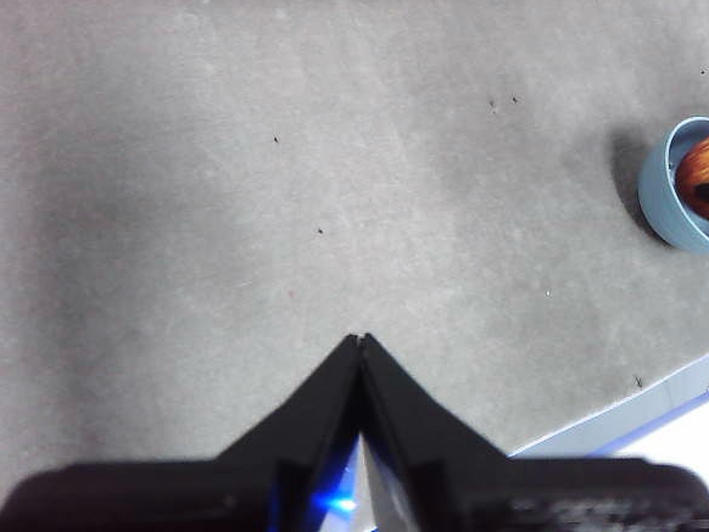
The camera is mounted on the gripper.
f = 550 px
How far should I advance the hand so its fingertips are level with the blue bowl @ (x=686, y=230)? Round it. Use a full sentence. -> Measured along the approach axis, the fingertips are short of the blue bowl by 0.31 m.
Is the blue bowl left or right of the gripper, and by how much? Round it. Use a full sentence. -> The side offset from the fingertips to the blue bowl works out to 0.26 m to the right.
